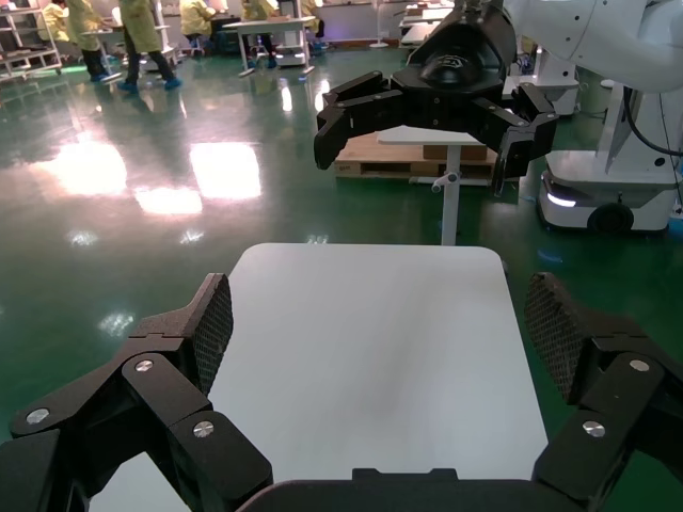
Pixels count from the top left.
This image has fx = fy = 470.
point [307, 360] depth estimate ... 25.9in
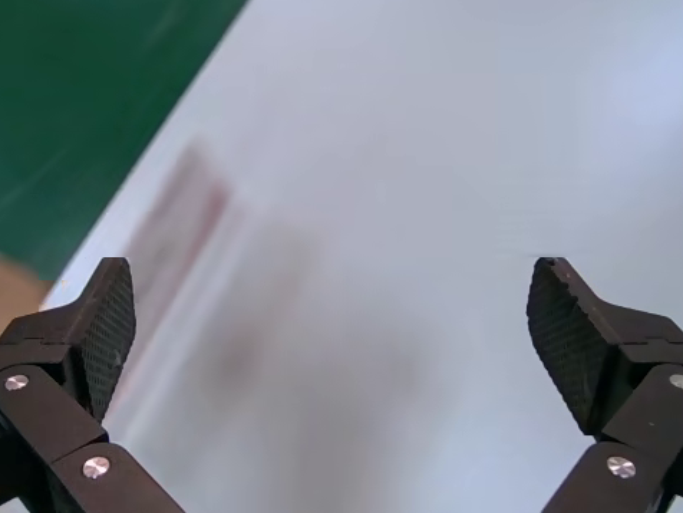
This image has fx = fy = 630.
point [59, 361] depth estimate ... 4.4in
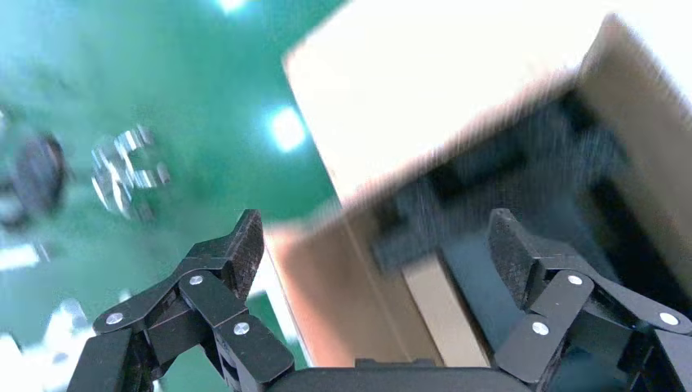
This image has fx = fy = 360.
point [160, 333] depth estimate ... 3.8in
